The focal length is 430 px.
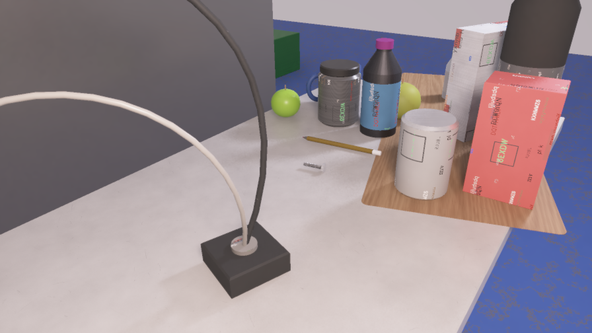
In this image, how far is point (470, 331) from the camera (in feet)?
4.389

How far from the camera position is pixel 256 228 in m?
0.491

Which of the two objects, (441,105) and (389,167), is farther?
(441,105)

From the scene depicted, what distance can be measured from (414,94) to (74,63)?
639 mm

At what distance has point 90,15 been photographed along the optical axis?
31.07 inches

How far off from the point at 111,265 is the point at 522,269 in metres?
1.545

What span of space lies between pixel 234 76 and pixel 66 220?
0.668 m

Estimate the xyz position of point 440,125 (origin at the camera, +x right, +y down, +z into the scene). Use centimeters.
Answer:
(18.4, -5.3, 54.1)

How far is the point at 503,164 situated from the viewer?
559 mm

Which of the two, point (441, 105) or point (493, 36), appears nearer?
point (493, 36)

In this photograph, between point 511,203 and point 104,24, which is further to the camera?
point 104,24

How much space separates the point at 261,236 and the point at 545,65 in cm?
46.3

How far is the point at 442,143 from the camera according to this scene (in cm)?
54.4

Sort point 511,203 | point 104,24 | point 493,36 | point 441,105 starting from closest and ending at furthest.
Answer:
point 511,203 < point 493,36 < point 104,24 < point 441,105

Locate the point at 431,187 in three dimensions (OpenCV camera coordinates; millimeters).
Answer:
(183, 29, 574)

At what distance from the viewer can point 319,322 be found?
0.406m

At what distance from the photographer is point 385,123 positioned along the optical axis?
0.759 meters

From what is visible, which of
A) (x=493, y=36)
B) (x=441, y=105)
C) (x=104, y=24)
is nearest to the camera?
(x=493, y=36)

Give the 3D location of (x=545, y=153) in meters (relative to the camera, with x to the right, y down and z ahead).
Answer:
(0.309, -0.016, 0.526)

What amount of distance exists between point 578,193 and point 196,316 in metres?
2.167

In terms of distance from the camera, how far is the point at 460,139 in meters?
0.752

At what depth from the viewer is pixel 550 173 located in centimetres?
220.6

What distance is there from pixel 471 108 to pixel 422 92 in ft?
0.915
